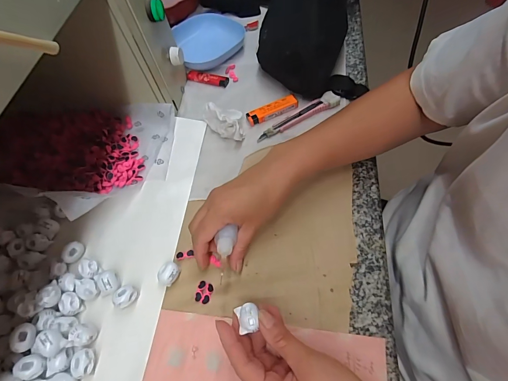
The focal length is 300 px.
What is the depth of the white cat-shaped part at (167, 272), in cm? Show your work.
Edge pixels: (176, 263), (159, 284)
True span parallel to the image plane ≈ 3.2 cm
Span in pixels = √((176 - 159)² + (284 - 263)²) = 27 px
Distance = focal length × true span / span in pixels = 300 × 3.2 / 27 = 35.6 cm
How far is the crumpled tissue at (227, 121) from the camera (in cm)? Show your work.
Edge pixels: (204, 116), (244, 128)
True span parallel to the image plane ≈ 6.3 cm
Span in pixels = √((244 - 204)² + (128 - 116)²) = 42 px
Distance = focal length × true span / span in pixels = 300 × 6.3 / 42 = 45.0 cm
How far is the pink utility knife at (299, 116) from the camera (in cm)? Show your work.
Edge pixels: (257, 139), (340, 98)
True span parallel to the image plane ≈ 14.0 cm
Span in pixels = √((340 - 257)² + (139 - 98)²) = 93 px
Distance = focal length × true span / span in pixels = 300 × 14.0 / 93 = 45.2 cm
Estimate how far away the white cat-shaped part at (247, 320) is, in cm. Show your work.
Edge pixels: (244, 303), (252, 333)
True span parallel to the image plane ≈ 2.9 cm
Span in pixels = √((252 - 244)² + (333 - 303)²) = 31 px
Distance = focal length × true span / span in pixels = 300 × 2.9 / 31 = 28.1 cm
